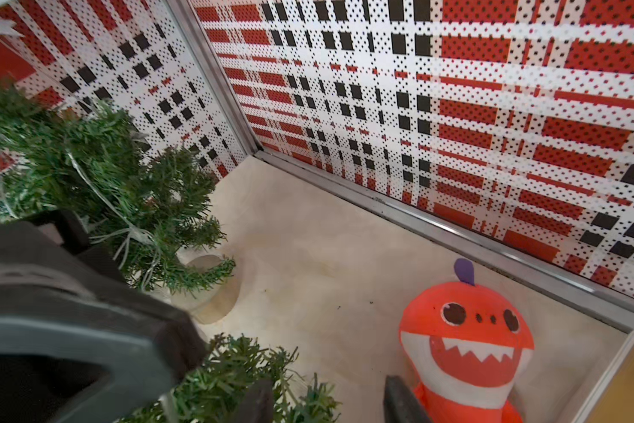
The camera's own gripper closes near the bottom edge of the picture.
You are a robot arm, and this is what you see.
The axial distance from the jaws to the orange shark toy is 0.140 m.
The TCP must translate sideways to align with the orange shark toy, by 0.134 m right.
